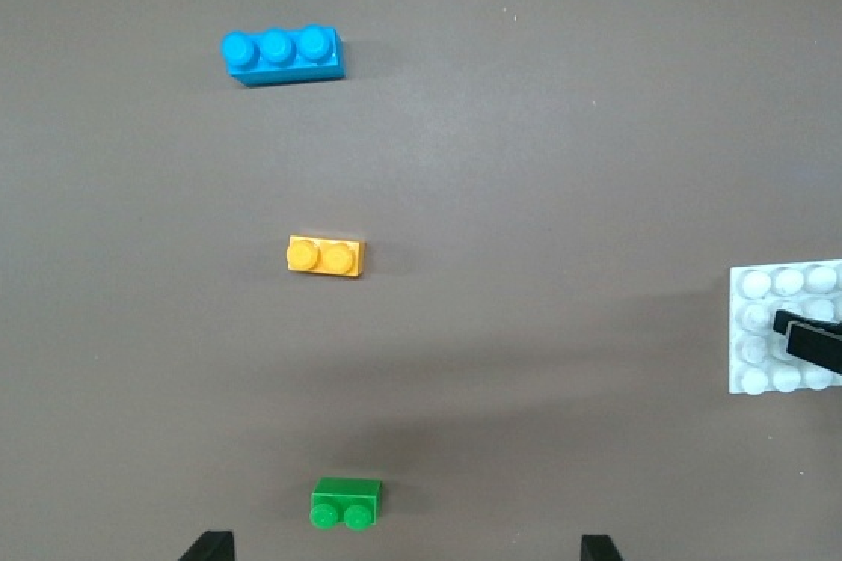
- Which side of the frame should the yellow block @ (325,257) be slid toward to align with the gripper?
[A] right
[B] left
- A
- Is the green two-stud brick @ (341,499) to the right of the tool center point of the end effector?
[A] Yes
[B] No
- B
